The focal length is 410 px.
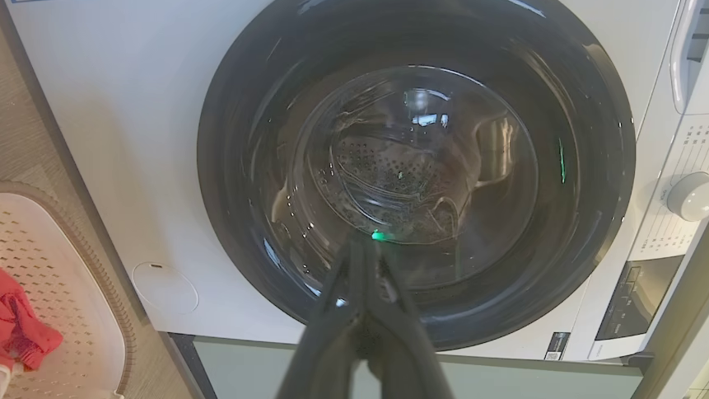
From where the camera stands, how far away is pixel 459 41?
0.37m

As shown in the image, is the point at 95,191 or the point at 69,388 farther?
the point at 95,191

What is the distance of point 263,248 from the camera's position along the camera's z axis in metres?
0.52

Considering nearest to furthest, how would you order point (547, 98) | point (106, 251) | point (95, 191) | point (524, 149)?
point (547, 98)
point (524, 149)
point (95, 191)
point (106, 251)

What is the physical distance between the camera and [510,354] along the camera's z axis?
2.000ft

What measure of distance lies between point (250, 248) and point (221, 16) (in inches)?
10.57

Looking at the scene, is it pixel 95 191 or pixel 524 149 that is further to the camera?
pixel 95 191

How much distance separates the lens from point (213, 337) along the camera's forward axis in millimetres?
725

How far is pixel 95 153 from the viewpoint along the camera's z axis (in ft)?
1.76

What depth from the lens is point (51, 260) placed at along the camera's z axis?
430 mm

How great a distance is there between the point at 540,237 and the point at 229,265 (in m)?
0.42

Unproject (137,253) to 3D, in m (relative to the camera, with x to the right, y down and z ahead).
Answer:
(-0.328, 0.082, 0.622)

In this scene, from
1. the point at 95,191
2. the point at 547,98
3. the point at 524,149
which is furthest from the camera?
the point at 95,191

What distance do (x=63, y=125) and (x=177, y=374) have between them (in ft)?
1.86

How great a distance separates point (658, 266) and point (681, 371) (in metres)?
0.21

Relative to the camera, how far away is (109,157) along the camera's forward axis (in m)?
0.53

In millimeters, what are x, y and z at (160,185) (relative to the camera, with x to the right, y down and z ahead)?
(-252, -19, 539)

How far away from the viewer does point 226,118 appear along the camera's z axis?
1.418 ft

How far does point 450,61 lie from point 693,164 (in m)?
0.28

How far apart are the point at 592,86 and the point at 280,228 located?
1.219 ft

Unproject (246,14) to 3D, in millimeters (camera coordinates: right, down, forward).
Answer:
(-106, -182, 403)

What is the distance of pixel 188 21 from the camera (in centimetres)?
41.9

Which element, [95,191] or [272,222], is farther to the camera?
[95,191]
